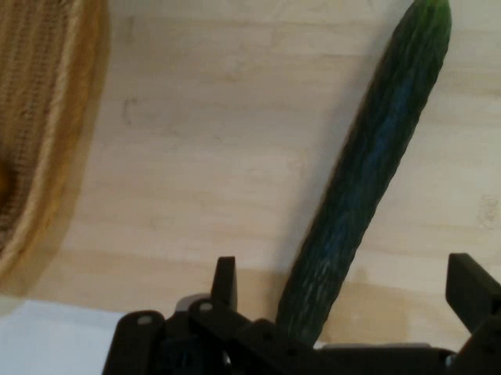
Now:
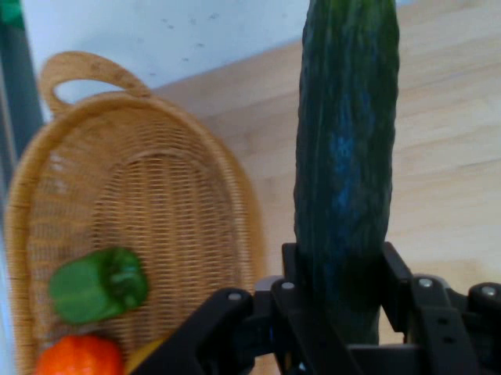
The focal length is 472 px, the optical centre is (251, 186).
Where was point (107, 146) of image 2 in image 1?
out of view
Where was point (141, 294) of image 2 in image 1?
out of view
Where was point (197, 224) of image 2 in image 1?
[27, 45]
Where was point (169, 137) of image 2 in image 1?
out of view
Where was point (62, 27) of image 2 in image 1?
out of view
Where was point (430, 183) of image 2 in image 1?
[288, 68]
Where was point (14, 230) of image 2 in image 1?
out of view
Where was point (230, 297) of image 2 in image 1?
on the gripper
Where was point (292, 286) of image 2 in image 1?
on the gripper
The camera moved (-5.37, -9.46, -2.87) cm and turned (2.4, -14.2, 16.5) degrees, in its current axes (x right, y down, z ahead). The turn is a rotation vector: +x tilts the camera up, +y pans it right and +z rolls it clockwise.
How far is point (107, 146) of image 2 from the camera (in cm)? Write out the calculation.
Same point in image 1: out of view, so can't triangulate
Depth by eye ~ 48.5 cm
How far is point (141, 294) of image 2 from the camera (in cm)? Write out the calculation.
Same point in image 1: out of view, so can't triangulate
Depth by eye ~ 46.7 cm
